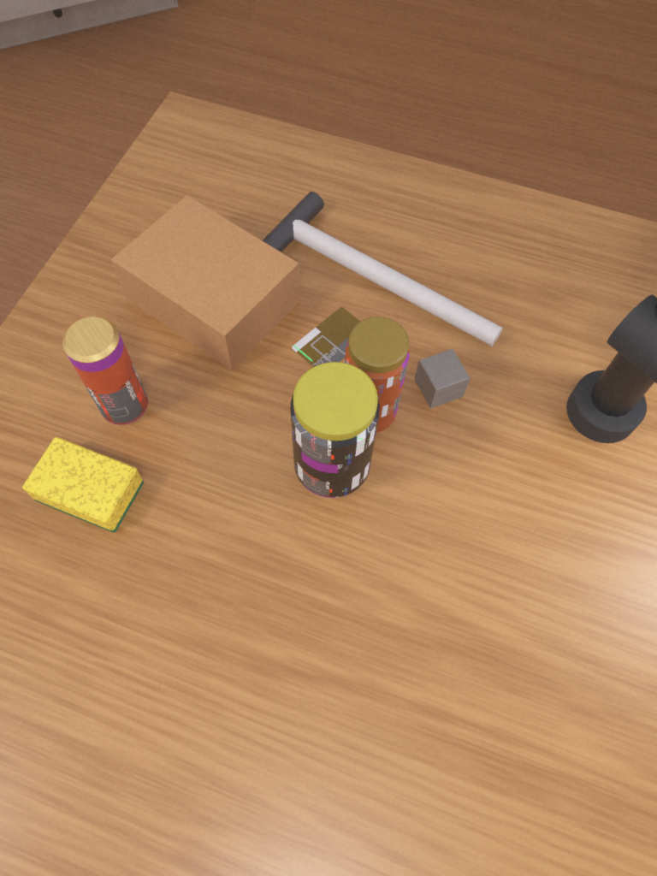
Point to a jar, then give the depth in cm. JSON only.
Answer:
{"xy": [381, 361], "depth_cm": 62.9}

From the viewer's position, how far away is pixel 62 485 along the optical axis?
67.8 cm

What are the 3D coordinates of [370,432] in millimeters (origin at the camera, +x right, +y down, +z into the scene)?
(38, -5, 610)

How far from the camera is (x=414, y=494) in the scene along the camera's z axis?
71.9cm

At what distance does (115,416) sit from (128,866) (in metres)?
0.418

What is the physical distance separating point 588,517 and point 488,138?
1566 millimetres

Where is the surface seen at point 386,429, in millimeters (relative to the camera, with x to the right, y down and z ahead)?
(64, -10, 754)

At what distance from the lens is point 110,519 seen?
67.1cm

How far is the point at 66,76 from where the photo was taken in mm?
2034

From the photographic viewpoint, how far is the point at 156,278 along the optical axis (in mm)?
755

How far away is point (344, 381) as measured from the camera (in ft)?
2.001

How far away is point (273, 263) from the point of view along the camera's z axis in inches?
30.21

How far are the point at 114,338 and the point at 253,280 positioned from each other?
185mm

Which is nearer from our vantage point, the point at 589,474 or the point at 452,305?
the point at 589,474

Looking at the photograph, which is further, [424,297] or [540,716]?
[424,297]

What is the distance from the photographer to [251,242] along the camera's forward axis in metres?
0.781

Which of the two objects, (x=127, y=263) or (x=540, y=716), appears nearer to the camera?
(x=540, y=716)

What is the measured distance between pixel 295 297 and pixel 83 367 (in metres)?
0.277
